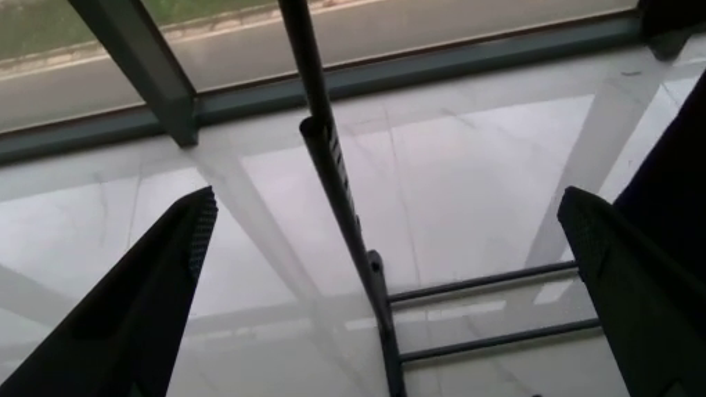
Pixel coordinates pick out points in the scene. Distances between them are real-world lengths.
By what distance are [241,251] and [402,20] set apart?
788mm

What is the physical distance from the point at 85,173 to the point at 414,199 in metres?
0.974

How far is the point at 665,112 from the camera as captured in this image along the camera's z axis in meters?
1.247

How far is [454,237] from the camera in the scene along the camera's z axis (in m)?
1.132

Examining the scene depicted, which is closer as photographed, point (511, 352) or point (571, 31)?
point (511, 352)

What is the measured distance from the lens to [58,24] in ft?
3.800

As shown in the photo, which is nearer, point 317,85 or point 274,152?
point 317,85

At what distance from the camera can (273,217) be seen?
1207 mm

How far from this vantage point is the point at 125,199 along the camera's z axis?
1278 millimetres

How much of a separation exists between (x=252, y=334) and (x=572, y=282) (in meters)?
0.754

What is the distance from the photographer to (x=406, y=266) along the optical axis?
1107 mm

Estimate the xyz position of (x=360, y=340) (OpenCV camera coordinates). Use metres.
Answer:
(0.017, 0.327, 1.028)

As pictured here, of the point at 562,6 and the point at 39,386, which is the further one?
the point at 562,6

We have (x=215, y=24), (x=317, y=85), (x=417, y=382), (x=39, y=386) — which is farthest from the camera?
(x=215, y=24)

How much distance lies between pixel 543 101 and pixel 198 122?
102.0 cm

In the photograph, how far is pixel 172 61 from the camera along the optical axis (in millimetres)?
1270

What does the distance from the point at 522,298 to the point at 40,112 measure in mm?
1477

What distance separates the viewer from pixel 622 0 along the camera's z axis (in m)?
1.371

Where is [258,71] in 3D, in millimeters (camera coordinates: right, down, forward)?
(-287, -385, 1382)

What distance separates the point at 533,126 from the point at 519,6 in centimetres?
36.2

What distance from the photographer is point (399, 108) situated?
1347 mm

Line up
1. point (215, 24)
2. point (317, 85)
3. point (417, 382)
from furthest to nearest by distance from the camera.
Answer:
1. point (215, 24)
2. point (417, 382)
3. point (317, 85)

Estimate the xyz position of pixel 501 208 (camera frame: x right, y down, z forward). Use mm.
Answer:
(378, 26, 1158)
